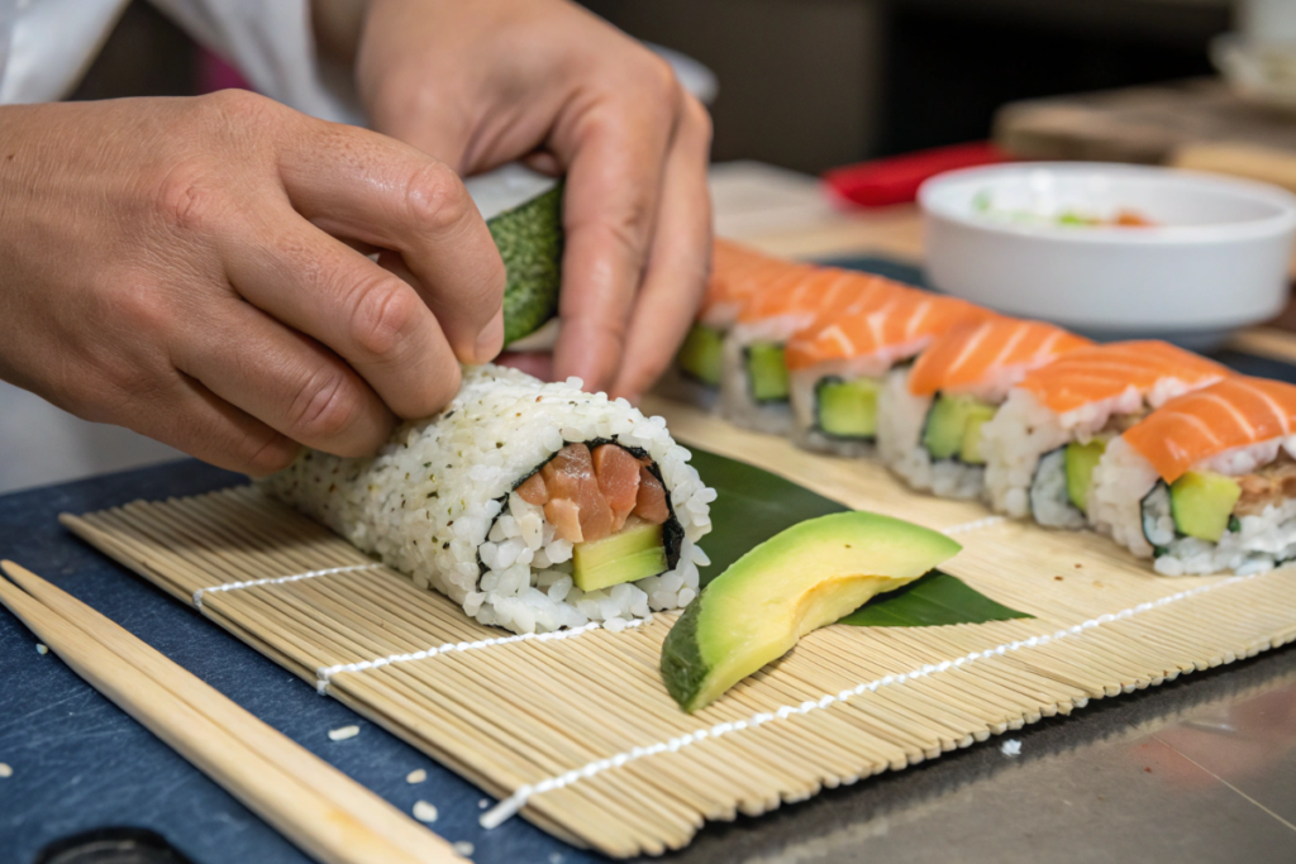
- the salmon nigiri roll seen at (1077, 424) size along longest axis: 6.0 centimetres
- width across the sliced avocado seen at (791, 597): 2.1 centimetres
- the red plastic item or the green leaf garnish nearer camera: the green leaf garnish
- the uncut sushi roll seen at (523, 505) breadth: 5.4 centimetres
